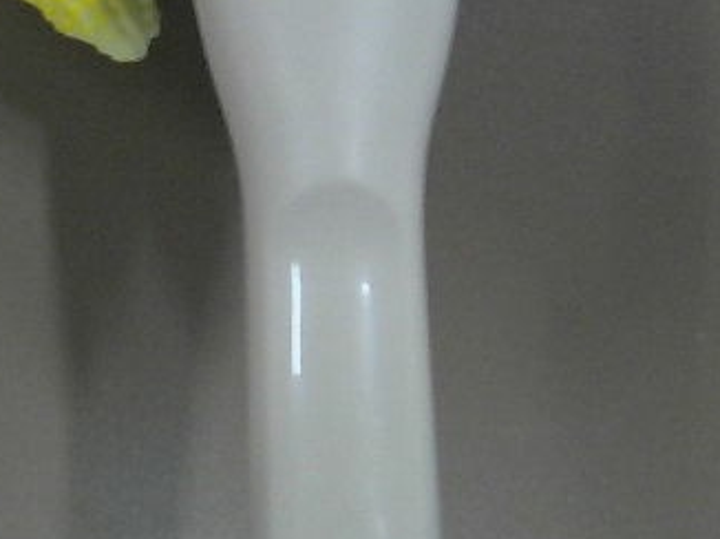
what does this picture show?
it shows a close-up of a shiny white handle-like object against a dull grey-brown background, with a bit of something yellow at the edge.
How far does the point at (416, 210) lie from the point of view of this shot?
Looks like 11.6cm.
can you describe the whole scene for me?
a smooth, glossy white object, something like a handle, runs from top to bottom near the middle of the view, wider at the top and with bright reflections on it. behind it is a plain grey-brown surface with some soft shadows on the left. a bit of something yellow and bumpy pokes in at the upper left.
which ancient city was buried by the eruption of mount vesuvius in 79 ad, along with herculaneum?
pompeii
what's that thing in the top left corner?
it's part of something yellow with a bumpy, pale tip, but i can't tell exactly what it is.
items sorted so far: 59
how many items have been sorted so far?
59 items have been sorted so far.
